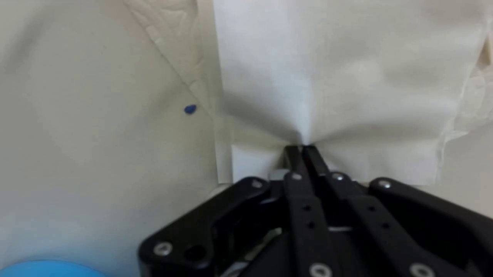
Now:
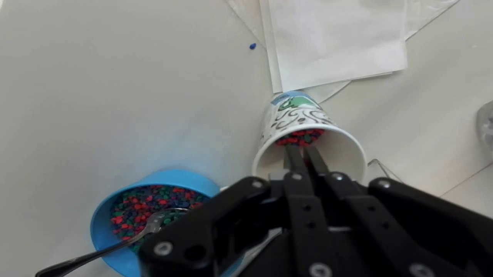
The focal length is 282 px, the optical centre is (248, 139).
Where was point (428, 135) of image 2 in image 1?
hidden
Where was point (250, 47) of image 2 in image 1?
[186, 111]
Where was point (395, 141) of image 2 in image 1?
hidden
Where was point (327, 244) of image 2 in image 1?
on the gripper
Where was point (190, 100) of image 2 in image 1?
[76, 171]
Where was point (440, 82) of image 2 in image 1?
[478, 207]
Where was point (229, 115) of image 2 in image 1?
[143, 202]
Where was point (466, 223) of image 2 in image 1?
on the gripper
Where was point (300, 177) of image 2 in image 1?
on the gripper
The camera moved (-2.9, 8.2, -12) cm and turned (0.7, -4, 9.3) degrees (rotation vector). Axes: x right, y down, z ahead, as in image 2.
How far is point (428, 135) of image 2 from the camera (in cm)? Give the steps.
Match in image 1: hidden, so can't triangulate
Depth by eye ≈ 33.2 cm
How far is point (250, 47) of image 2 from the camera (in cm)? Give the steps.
Match in image 1: (186, 111)
Lens distortion: small
Without the rotation = (186, 111) rotated by (-0.7, 4, -9.3) degrees = (203, 123)
Parallax in y = 123 - 47 = 76 px
Pixels from centre = 123 - 139 = -16 px
Depth = (focal length · move down - pixels from centre · move ahead) / parallax = (282 · 8.2 - (-16) · (-12)) / 76 = (2312.4 - 192) / 76 = 2120.4 / 76 = 27.9 cm
